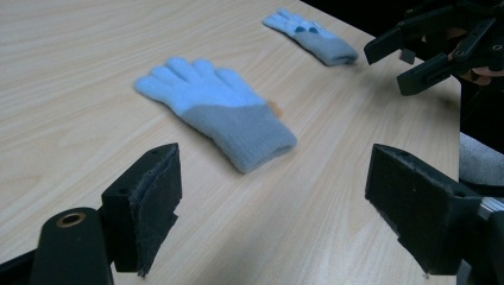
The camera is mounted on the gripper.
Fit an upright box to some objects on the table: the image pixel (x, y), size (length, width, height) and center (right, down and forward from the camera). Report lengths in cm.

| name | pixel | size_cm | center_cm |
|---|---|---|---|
| blue and gray glove | [219, 103] | [13.1, 7.4, 1.9] | [-2.5, -3.1, 20.7] |

